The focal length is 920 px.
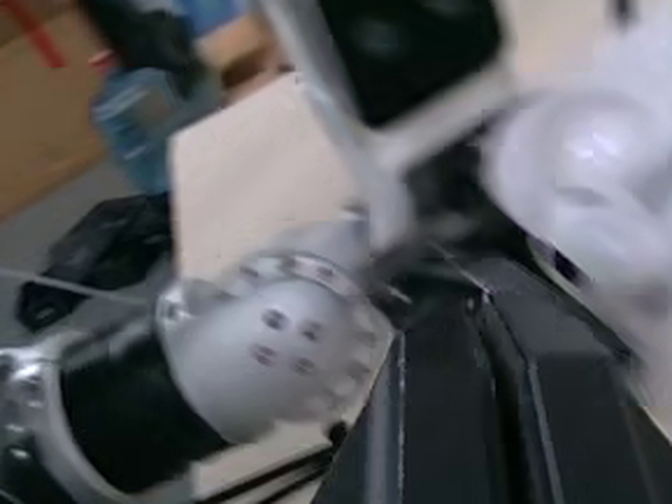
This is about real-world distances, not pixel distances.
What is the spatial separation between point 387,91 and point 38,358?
0.549 ft

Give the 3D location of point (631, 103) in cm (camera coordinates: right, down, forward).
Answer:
(4.7, -2.4, 14.3)

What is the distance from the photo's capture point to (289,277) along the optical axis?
282mm

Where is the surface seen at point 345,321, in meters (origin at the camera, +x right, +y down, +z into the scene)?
(0.003, 0.021, 0.280)

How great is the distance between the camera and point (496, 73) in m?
0.21

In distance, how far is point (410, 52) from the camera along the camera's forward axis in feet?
0.67

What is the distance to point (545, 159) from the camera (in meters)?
0.15

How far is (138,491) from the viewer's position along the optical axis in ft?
1.02

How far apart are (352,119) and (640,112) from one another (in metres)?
0.08

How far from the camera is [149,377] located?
0.29 meters

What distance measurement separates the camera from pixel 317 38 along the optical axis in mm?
198

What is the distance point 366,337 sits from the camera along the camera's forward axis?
0.28m

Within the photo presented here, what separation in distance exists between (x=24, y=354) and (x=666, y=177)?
0.24m

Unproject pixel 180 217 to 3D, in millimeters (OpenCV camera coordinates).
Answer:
(-104, -24, 632)

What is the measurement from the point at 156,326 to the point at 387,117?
125mm

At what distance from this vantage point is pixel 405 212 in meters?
0.22

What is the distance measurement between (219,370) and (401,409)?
0.22 meters

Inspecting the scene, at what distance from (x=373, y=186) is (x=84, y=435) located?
0.14 meters
